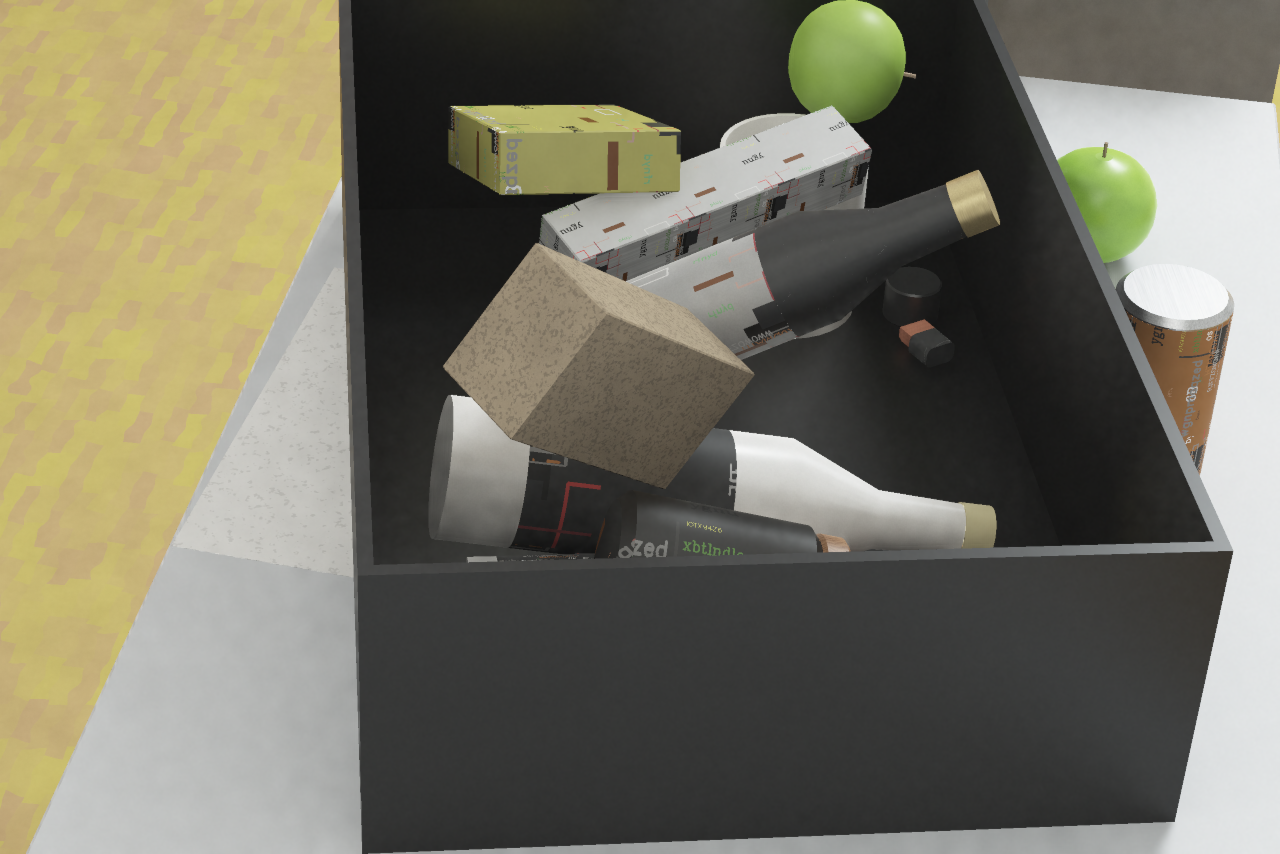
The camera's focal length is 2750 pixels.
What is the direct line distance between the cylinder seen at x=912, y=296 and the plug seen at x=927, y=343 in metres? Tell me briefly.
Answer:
approx 0.04 metres
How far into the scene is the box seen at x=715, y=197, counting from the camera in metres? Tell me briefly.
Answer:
I'd estimate 1.56 metres.
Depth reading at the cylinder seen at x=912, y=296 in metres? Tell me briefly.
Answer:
Maybe 1.69 metres.
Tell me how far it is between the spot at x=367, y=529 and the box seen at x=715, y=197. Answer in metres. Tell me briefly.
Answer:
Best guess: 0.40 metres.
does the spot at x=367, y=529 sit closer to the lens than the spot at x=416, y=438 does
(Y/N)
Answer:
Y
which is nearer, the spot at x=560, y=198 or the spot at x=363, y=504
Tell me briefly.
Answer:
The spot at x=363, y=504 is closer.
